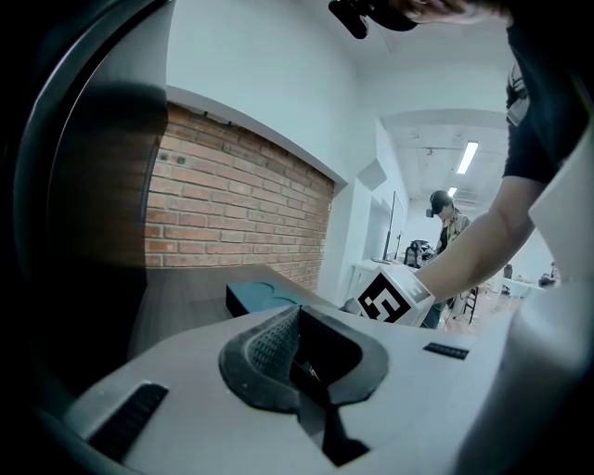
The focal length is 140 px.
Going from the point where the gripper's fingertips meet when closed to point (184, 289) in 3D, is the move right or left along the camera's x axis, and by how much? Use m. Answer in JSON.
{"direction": "left", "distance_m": 0.369}

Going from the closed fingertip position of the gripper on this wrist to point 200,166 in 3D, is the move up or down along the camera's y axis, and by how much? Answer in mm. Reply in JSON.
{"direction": "up", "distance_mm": 348}

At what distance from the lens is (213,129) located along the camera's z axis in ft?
1.540

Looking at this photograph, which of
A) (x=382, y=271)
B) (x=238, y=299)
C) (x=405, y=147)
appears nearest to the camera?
(x=382, y=271)

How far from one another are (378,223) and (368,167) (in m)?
1.067

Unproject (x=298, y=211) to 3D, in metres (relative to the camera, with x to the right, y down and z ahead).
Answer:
(0.003, -0.171, 0.907)

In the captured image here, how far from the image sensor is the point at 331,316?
3.48 inches

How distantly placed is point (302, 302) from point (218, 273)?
0.410 meters

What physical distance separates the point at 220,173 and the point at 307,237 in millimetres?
686

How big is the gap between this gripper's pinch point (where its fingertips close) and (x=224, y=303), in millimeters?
364

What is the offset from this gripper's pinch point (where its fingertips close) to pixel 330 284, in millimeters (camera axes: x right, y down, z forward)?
(268, 344, 1016)

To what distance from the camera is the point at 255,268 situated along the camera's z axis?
69.6 cm

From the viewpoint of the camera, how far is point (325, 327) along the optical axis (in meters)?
0.078

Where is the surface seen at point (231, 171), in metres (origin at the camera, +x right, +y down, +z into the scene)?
(-0.305, -0.304, 0.576)

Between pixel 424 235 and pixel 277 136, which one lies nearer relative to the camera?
pixel 277 136

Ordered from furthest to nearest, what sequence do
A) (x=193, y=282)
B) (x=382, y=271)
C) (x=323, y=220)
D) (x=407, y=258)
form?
(x=407, y=258) → (x=323, y=220) → (x=193, y=282) → (x=382, y=271)

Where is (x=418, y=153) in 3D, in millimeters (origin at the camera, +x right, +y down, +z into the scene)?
(2689, -1876, 2289)

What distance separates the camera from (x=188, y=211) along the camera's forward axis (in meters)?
0.484

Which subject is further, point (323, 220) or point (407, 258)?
point (407, 258)

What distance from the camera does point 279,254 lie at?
33.74 inches

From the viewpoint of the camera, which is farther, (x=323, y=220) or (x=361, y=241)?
(x=361, y=241)

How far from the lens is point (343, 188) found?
108.7cm

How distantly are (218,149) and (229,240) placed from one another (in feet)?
1.379

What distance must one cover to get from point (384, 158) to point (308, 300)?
4.395 ft

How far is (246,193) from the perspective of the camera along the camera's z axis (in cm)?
64.8

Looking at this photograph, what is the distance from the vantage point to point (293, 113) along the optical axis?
59.0 cm

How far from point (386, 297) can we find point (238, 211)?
0.659 metres
